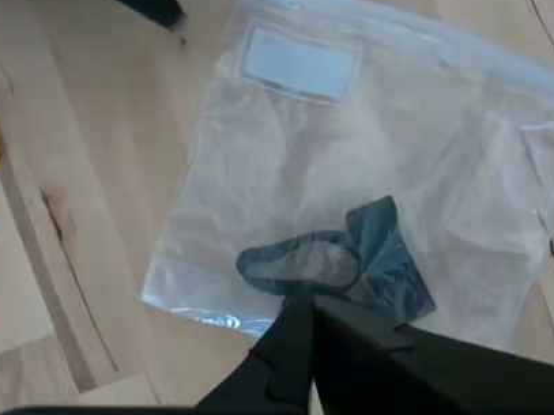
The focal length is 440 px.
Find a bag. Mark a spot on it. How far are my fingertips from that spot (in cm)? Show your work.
Where the fingertips would meet: pixel (309, 313), depth ≈ 10.9 cm
Bag: pixel (375, 113), depth ≈ 20.2 cm
Ahead = object depth - fingertip depth = 20.2 - 10.9 = 9.3 cm
Right of the fingertips ≈ 3.9 cm
Down from the fingertips ≈ -7.6 cm
Total distance = √(ahead² + right² + down²) = √(9.3² + 3.9² + (-7.6)²) = 12.6 cm
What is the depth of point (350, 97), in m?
0.202
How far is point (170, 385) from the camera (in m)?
0.204
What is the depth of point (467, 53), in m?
0.201
